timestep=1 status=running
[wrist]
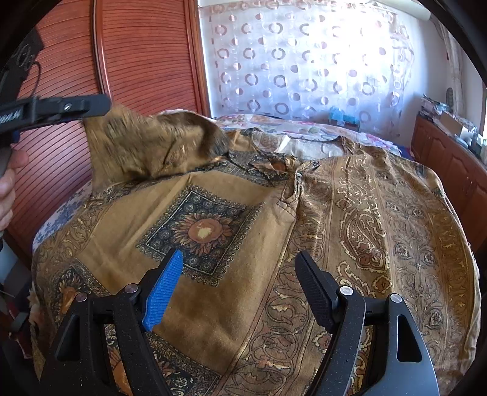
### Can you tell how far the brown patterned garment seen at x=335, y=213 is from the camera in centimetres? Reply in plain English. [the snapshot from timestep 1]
The brown patterned garment seen at x=335, y=213 sits 17.7 centimetres from the camera.

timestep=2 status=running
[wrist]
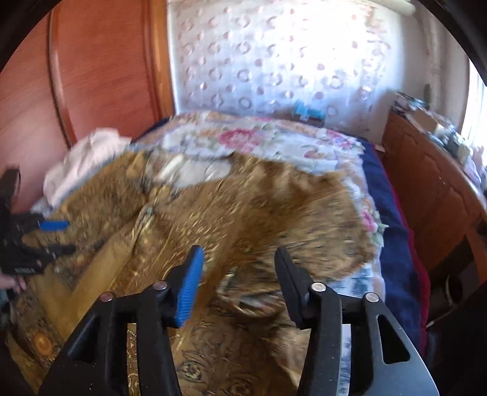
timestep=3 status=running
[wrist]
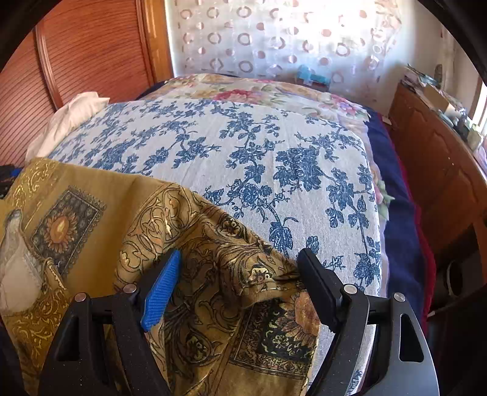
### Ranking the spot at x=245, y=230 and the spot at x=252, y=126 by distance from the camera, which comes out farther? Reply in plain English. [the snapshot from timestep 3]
Looking at the spot at x=245, y=230 and the spot at x=252, y=126, the one further back is the spot at x=252, y=126.

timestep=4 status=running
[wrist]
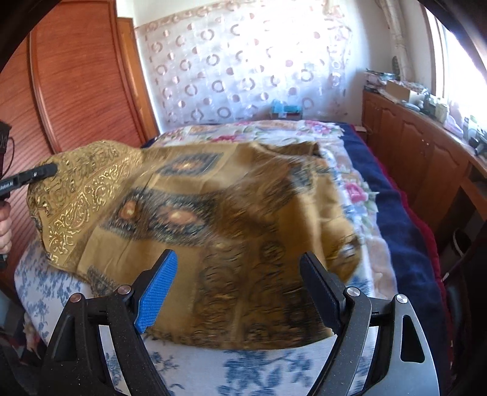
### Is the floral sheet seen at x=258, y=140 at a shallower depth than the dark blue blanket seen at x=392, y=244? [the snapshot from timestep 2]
No

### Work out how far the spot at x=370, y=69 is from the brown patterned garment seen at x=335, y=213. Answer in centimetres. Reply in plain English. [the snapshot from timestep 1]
The vector from the spot at x=370, y=69 to the brown patterned garment seen at x=335, y=213 has a length of 201.8 centimetres.

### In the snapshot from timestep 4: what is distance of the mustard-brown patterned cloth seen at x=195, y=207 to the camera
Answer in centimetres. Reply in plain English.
The camera sees the mustard-brown patterned cloth seen at x=195, y=207 at a depth of 22.1 centimetres.

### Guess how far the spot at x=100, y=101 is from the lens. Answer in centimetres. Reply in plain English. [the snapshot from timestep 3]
The distance from the camera to the spot at x=100, y=101 is 29.2 centimetres.

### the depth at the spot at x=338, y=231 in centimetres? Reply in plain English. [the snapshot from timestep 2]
Seen from the camera, the spot at x=338, y=231 lies at a depth of 17.8 centimetres.

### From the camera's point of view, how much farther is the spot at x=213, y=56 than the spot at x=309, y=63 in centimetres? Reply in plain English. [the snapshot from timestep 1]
How much farther the spot at x=213, y=56 is than the spot at x=309, y=63 from the camera: 29.9 centimetres.

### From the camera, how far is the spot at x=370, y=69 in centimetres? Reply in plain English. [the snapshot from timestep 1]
Looking through the camera, the spot at x=370, y=69 is about 114.2 centimetres away.

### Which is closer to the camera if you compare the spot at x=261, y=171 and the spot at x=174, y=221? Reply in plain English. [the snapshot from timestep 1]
Between the spot at x=261, y=171 and the spot at x=174, y=221, the lens is nearest to the spot at x=174, y=221.

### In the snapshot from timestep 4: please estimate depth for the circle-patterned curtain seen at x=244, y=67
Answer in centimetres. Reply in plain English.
In camera coordinates, the circle-patterned curtain seen at x=244, y=67 has a depth of 157.9 centimetres.

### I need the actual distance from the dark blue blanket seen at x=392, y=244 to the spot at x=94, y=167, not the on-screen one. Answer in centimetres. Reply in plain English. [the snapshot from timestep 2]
In the real scene, the dark blue blanket seen at x=392, y=244 and the spot at x=94, y=167 are separated by 89.9 centimetres, point to point.

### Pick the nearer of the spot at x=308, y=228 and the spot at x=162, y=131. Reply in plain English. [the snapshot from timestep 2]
In the comparison between the spot at x=308, y=228 and the spot at x=162, y=131, the closer to the camera is the spot at x=308, y=228.

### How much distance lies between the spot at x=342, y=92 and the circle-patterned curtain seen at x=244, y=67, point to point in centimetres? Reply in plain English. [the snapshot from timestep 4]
distance from the spot at x=342, y=92 to the circle-patterned curtain seen at x=244, y=67 is roughly 106.9 centimetres

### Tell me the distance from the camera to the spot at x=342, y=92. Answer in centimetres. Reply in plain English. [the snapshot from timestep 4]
Seen from the camera, the spot at x=342, y=92 lies at a depth of 150.0 centimetres.

